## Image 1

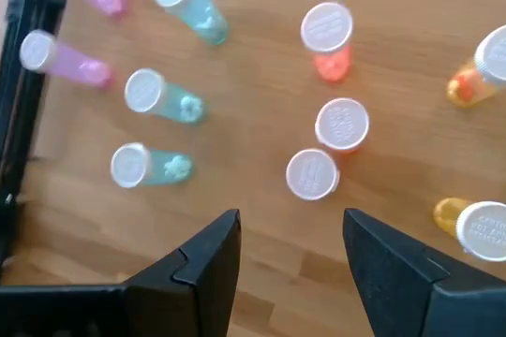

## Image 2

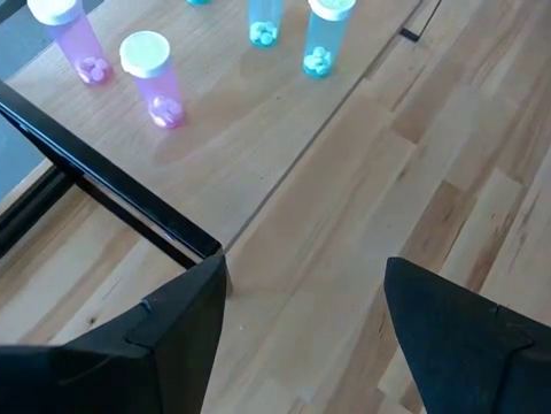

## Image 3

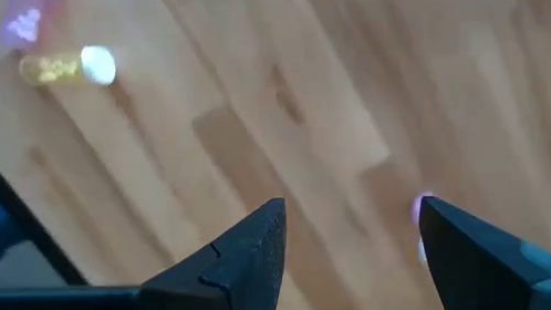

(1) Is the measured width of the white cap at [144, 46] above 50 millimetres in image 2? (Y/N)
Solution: N
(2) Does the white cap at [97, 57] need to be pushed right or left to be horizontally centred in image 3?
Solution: Right
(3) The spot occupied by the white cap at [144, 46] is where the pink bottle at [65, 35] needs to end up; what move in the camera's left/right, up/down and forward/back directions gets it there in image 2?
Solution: 55 millimetres to the right, 17 millimetres down and 21 millimetres back
